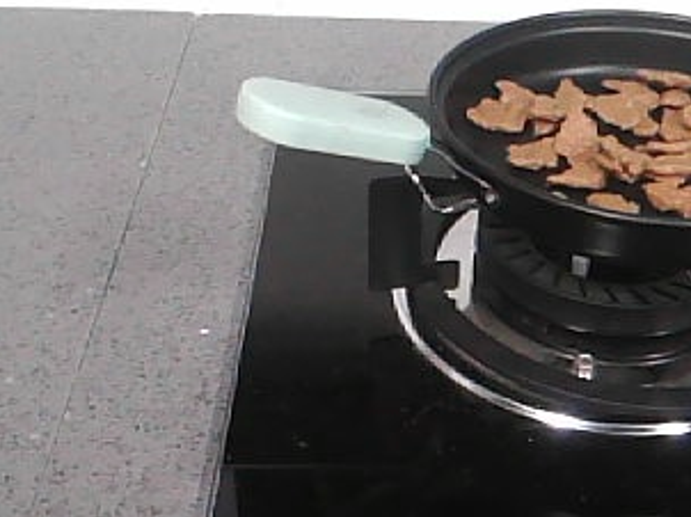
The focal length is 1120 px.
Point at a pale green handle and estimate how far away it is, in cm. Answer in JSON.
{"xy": [291, 115], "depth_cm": 33.5}
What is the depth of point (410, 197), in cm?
41.3
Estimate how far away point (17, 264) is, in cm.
47.9
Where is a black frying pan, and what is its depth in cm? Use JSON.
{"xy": [586, 46], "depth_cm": 47.6}
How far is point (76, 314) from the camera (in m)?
0.46
